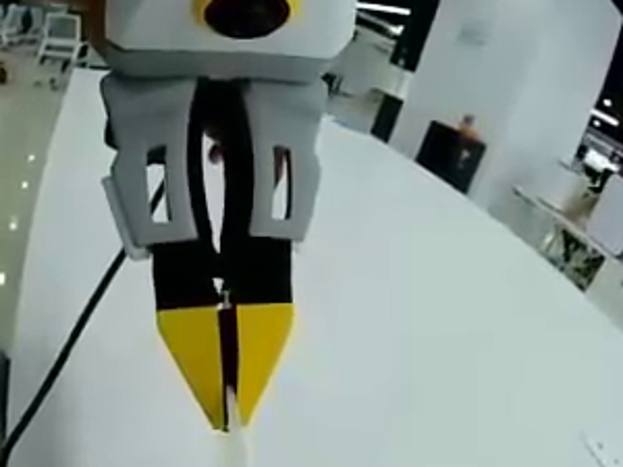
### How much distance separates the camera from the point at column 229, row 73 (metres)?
0.144 metres

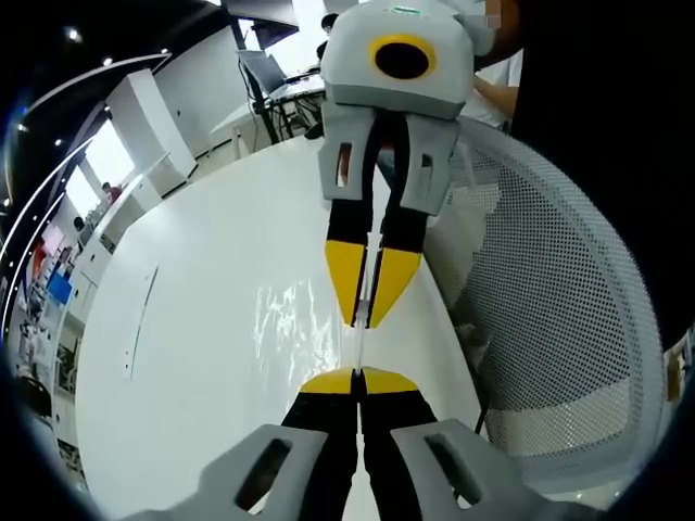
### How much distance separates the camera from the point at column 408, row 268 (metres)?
0.122 metres

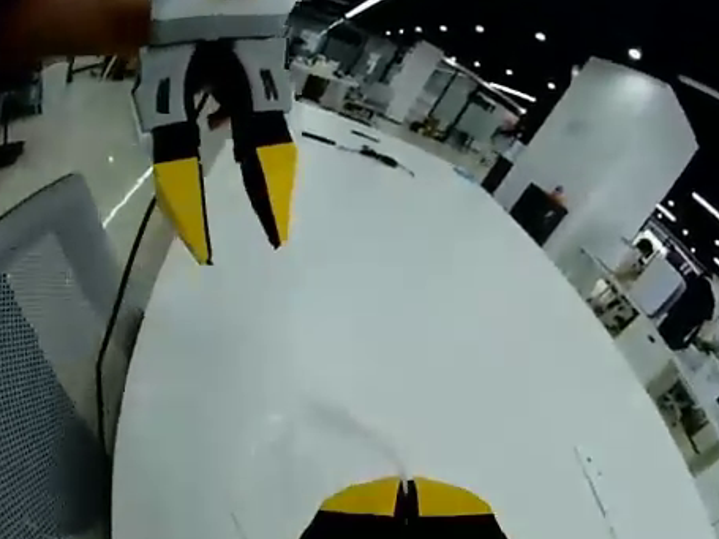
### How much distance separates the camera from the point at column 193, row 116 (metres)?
0.137 metres

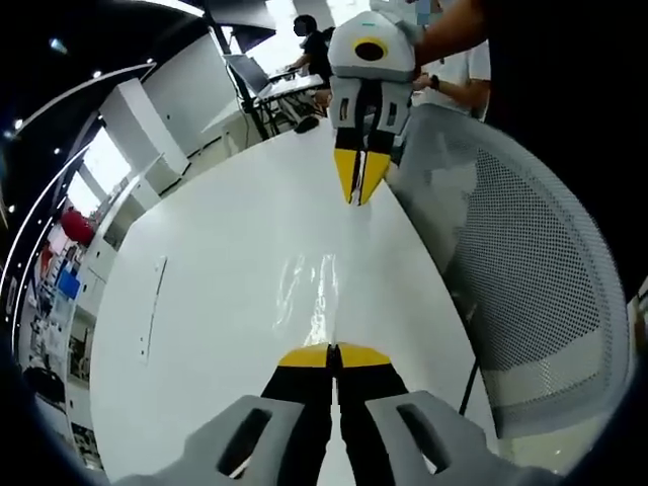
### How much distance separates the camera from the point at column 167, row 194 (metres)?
2.842 metres

